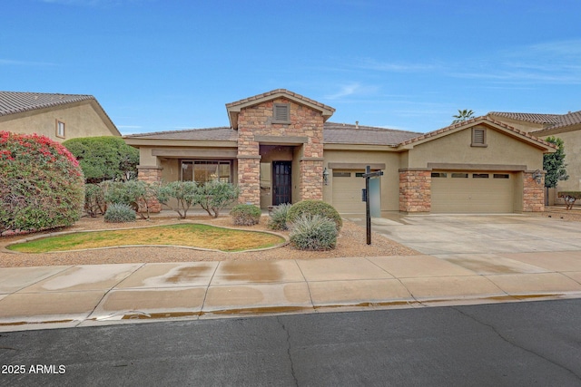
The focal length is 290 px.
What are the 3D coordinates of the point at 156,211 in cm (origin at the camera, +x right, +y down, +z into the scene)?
(-711, 96, 1564)

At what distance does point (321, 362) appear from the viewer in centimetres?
305

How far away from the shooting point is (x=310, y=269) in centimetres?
611

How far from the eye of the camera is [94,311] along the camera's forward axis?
4.35 meters

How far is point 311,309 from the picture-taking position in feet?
14.7

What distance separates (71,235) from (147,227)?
2294 mm

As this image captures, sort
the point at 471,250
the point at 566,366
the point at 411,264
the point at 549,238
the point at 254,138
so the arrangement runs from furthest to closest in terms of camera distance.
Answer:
the point at 254,138, the point at 549,238, the point at 471,250, the point at 411,264, the point at 566,366

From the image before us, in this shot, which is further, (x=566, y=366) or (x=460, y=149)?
(x=460, y=149)

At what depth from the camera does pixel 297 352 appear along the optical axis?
3242 mm

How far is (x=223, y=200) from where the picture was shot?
13289mm

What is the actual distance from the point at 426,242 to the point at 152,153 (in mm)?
13661

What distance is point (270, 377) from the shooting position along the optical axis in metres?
2.80

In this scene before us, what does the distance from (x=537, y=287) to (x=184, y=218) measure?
12.3 meters

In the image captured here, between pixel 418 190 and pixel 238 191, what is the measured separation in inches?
384

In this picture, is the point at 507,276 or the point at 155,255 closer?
the point at 507,276

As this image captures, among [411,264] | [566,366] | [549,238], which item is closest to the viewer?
[566,366]

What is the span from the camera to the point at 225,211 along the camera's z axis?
16344mm

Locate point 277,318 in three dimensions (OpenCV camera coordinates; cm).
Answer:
(-18, 175, 412)

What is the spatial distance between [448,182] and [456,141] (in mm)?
2324

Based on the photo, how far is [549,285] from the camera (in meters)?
5.41

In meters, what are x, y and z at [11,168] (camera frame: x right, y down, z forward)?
(-8.41, -0.77, 8.87)

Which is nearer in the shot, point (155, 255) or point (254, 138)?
point (155, 255)

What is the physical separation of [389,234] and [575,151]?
25150mm
